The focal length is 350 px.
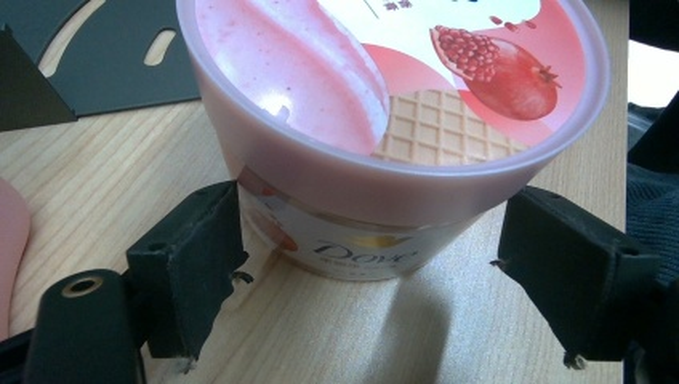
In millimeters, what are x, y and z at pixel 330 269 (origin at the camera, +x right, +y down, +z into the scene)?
(-3, 24, 107)

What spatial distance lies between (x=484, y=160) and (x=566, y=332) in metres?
0.042

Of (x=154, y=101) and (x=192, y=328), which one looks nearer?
(x=192, y=328)

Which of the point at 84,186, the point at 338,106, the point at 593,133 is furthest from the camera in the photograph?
the point at 593,133

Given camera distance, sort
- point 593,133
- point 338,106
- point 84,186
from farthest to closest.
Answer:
point 593,133, point 84,186, point 338,106

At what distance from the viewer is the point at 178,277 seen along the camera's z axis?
0.209 ft

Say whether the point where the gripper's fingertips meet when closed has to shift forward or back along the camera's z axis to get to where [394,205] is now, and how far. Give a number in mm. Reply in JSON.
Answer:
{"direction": "back", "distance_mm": 48}

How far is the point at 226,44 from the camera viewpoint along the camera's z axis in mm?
66

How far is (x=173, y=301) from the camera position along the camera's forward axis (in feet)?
0.207

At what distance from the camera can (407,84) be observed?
0.067m

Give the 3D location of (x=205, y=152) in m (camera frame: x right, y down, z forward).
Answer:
(-0.052, -0.015, 0.134)

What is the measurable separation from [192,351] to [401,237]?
0.163 feet

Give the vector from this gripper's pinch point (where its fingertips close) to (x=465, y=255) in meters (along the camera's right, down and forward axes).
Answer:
(0.036, 0.016, 0.013)

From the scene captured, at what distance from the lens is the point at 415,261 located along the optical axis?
0.345 ft

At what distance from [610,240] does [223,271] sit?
0.080 metres

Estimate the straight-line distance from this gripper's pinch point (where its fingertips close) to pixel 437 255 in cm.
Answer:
3.2

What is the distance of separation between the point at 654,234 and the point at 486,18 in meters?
0.181

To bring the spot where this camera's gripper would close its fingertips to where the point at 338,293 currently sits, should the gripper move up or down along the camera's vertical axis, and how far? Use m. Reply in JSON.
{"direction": "down", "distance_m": 0.026}

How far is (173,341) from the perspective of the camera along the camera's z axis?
0.214ft

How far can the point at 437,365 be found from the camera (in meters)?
0.108

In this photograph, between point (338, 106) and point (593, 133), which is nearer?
point (338, 106)

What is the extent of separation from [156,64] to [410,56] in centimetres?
12.8

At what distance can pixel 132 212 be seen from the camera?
0.391 feet

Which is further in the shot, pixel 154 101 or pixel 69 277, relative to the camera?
pixel 154 101

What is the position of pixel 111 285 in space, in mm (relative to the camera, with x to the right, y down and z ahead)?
(-40, 16, 61)

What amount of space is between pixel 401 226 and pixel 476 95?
30 mm

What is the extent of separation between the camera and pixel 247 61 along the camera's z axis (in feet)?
0.212
